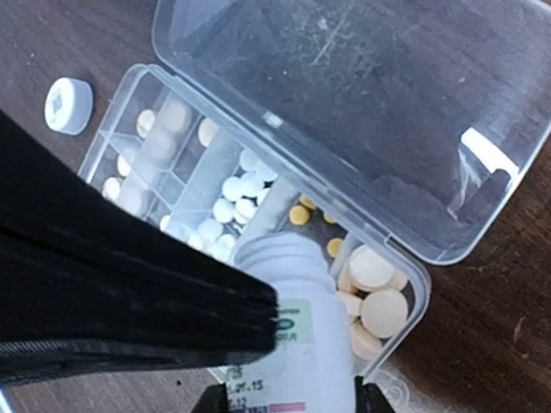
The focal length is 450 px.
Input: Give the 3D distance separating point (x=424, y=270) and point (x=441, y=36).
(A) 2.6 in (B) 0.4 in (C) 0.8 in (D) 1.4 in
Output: (A)
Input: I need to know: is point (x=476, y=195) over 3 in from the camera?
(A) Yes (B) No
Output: (A)
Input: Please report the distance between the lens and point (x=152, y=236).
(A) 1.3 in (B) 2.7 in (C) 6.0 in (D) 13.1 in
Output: (B)
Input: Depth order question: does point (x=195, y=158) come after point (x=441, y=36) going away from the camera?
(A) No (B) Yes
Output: (B)
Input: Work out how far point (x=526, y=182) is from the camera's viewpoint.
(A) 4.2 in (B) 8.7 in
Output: (A)
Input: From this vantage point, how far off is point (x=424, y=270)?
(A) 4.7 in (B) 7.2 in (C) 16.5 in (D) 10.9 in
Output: (A)
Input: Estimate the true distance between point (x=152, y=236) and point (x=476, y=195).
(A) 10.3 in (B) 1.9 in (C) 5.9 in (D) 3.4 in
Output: (D)
